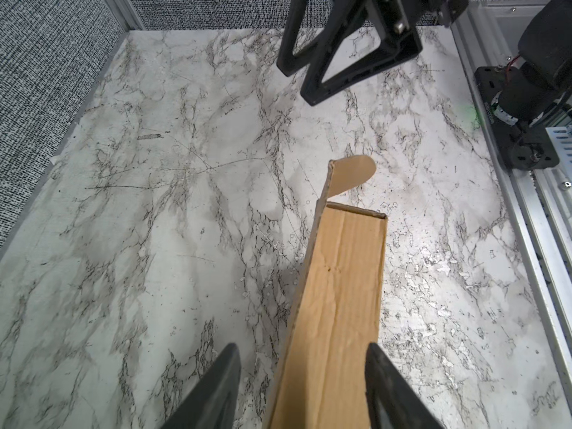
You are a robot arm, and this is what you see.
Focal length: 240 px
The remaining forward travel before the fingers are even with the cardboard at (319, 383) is 0.4 inches.
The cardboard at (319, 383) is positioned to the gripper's right.
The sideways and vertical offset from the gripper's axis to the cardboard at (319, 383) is 0.4 inches right and 1.4 inches down.
